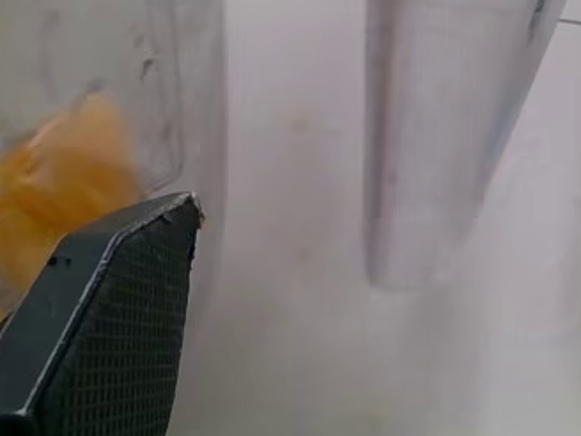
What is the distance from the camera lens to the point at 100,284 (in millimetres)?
71

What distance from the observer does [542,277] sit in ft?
0.66

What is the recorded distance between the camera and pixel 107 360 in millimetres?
71

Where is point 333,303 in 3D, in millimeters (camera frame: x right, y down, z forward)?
(13, 24, 195)

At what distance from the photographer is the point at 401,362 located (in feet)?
0.61

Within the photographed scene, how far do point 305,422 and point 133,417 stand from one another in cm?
10.6

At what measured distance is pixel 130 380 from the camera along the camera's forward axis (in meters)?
0.08

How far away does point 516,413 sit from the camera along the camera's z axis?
180mm

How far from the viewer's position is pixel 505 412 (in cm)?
18.0

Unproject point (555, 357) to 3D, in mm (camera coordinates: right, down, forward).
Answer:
(73, 38, 189)

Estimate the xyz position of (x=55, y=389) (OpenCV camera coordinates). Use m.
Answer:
(-0.020, 0.014, 0.062)

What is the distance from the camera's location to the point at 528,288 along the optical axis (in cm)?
20.0

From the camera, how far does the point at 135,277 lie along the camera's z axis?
0.258 feet
